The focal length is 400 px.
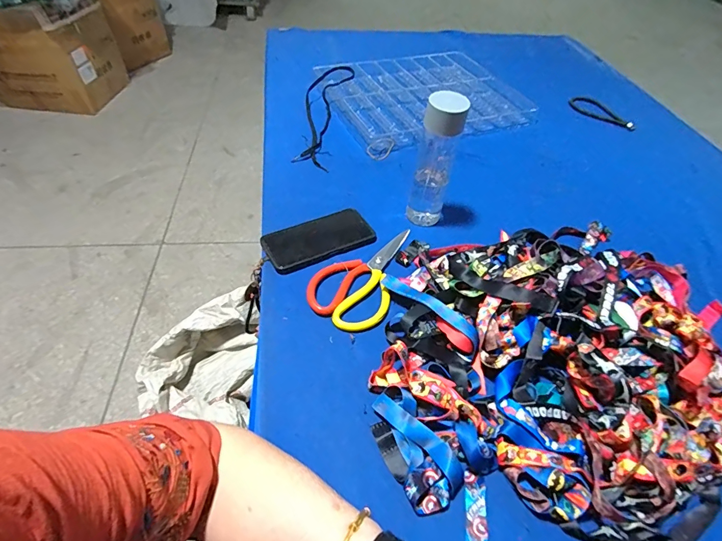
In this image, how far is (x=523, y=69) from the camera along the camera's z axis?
112.7cm

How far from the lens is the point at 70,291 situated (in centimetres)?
141.1

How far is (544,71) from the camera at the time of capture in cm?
113.6

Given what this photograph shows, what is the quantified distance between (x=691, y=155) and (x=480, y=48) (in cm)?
65.4

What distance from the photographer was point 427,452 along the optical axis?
402 mm

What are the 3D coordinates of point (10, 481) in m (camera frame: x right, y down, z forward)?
(-0.171, 0.103, 0.196)

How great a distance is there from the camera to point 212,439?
35.2cm

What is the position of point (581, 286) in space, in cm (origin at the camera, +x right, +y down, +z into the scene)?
(27.7, 2.0, 50.3)

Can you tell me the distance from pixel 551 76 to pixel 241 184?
1370 mm

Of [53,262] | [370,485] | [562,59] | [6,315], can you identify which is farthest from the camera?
[53,262]

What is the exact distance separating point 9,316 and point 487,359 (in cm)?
156.9

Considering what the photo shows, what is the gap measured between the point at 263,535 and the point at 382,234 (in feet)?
1.418

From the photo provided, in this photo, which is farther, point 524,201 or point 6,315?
point 6,315

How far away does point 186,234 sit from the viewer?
1662 mm

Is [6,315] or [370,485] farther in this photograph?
[6,315]

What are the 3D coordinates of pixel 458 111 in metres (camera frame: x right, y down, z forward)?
(0.128, -0.209, 0.528)

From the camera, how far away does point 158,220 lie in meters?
1.726

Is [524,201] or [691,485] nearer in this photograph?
[691,485]

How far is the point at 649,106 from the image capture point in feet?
3.314

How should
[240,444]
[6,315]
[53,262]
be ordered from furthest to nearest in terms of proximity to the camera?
[53,262], [6,315], [240,444]

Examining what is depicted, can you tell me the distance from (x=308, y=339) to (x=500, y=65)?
1.027m

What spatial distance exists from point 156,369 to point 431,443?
2.563 ft

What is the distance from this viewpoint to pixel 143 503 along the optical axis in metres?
0.273
